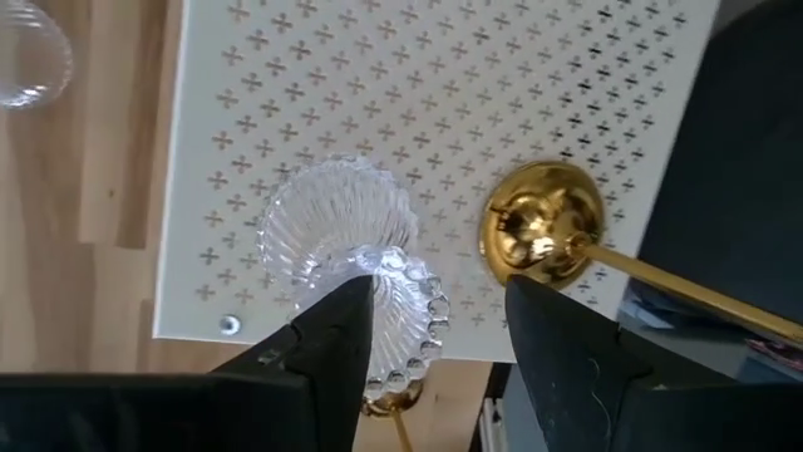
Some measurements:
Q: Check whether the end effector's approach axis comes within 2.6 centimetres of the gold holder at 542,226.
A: no
